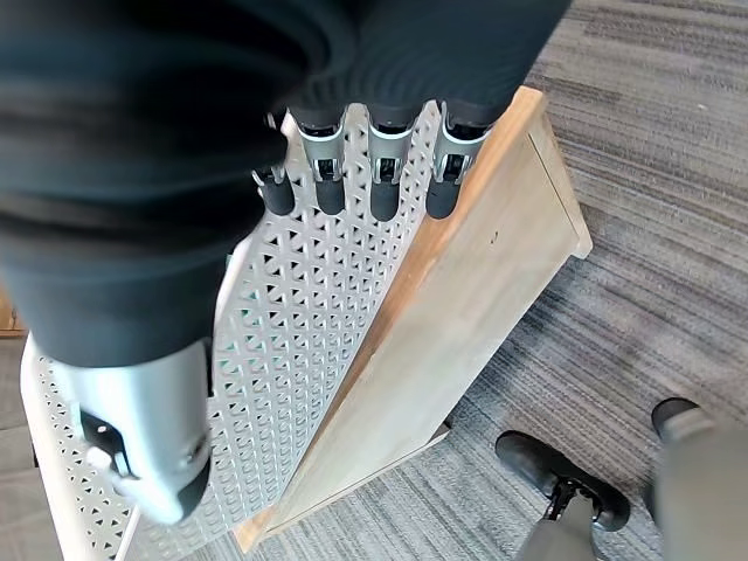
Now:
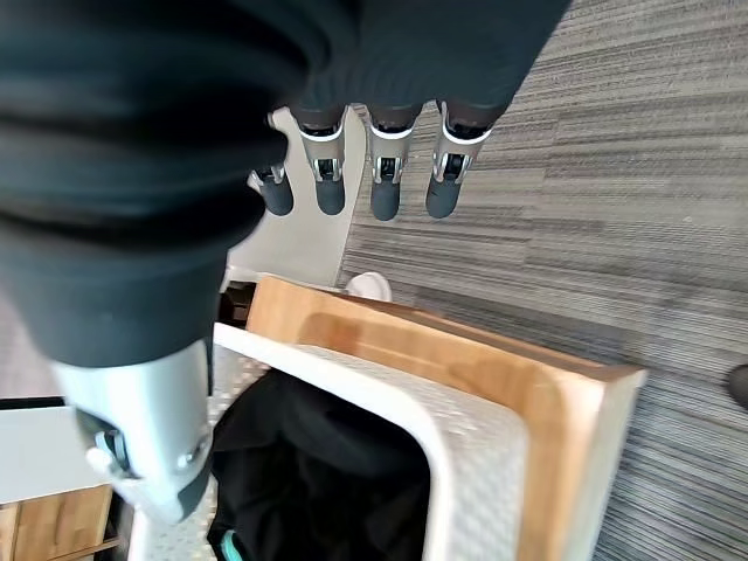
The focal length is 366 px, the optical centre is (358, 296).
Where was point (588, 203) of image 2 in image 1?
[614, 71]
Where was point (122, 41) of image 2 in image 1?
on the gripper
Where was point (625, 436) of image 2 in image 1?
[555, 301]
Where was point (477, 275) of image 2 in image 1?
hidden
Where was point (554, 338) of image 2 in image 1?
hidden
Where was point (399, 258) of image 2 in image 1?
hidden
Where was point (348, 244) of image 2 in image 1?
hidden
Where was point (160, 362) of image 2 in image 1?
on the gripper
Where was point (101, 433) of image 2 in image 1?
on the gripper
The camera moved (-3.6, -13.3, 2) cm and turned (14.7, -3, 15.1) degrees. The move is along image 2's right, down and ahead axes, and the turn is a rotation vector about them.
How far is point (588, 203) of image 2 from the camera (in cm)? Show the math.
Match in image 1: (614, 71)
Lens distortion: small
Corrected for the turn = (614, 71) rotated by (-14.7, 3, -15.1) degrees = (557, 127)
Parallax in y = 127 - 203 = -76 px
Pixels from centre = 127 - 296 = -169 px
Depth = (focal length * move down - pixels from centre * move ahead) / parallax = (366 * (-13.3) - (-169) * 2) / (-76) = (-4867.8 - (-338)) / (-76) = -4529.8 / (-76) = 59.6 cm
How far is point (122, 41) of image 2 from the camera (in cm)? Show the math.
Match in image 1: it moves with the camera, so can't triangulate
Depth ≈ 3.6 cm
